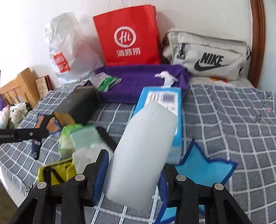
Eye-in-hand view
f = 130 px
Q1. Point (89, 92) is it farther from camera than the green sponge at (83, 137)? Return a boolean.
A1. True

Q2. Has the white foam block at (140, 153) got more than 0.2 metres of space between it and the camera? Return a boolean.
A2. False

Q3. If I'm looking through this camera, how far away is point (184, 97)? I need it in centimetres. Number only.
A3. 35.1

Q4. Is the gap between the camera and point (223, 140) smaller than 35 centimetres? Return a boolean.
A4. True

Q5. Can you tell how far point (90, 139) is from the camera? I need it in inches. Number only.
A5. 10.0

